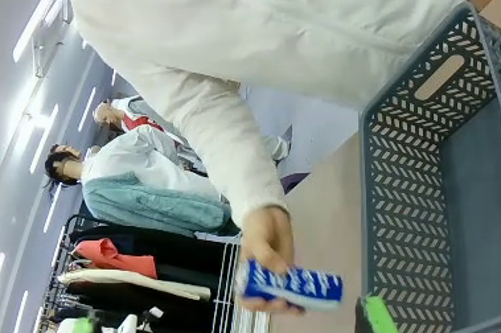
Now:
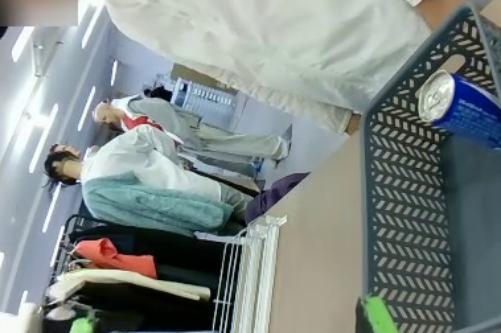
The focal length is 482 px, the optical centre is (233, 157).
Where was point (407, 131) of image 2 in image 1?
[407, 131]
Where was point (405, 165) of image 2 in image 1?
[404, 166]
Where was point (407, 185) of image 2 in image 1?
[407, 185]
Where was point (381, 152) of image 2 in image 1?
[380, 152]
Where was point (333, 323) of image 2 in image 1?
[333, 322]
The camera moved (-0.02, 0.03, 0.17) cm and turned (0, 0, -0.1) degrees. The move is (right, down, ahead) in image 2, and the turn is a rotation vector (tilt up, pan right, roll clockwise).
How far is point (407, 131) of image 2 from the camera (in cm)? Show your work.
In image 1: (407, 131)
Lens distortion: too large to triangulate
Estimated depth ~ 52.0 cm
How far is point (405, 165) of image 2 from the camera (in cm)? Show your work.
In image 1: (404, 166)
Lens distortion: too large to triangulate
Estimated depth ~ 50.3 cm
